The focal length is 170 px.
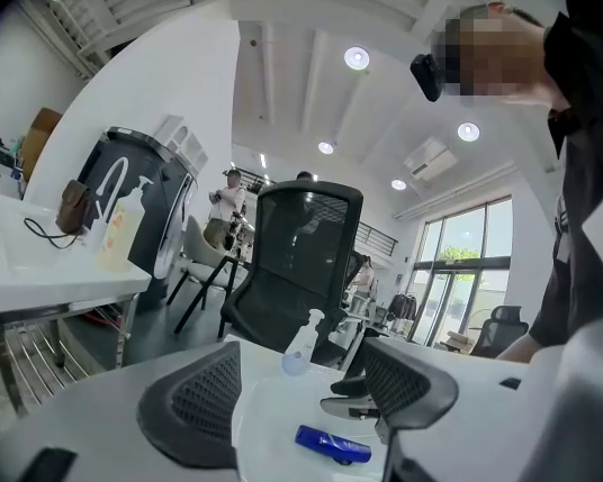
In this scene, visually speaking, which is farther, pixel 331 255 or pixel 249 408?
pixel 331 255

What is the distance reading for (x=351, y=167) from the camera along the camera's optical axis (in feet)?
21.413

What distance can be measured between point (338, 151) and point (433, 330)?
709.5 centimetres

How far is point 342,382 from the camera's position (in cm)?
27.1

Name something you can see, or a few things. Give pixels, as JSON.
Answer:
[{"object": "blue bottle", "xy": [332, 446]}]

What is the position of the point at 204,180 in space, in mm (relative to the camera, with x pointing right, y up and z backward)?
(-1779, 1145, -2866)

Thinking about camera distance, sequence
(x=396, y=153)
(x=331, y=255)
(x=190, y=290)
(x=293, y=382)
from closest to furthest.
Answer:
(x=293, y=382) < (x=331, y=255) < (x=190, y=290) < (x=396, y=153)

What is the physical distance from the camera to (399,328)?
14.915ft

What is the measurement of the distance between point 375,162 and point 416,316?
5592 millimetres

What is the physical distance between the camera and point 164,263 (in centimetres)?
102.5

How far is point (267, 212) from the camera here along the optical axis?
673 millimetres

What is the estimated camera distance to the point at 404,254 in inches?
235.14

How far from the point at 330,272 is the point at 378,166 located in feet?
22.511

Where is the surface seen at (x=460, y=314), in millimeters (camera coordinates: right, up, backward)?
(4114, -1786, -3154)

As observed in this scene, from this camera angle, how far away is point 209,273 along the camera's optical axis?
1060 mm

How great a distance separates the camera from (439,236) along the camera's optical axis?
488.5 centimetres

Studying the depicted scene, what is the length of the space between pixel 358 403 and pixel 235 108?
26.397 feet

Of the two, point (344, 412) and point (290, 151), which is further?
point (290, 151)
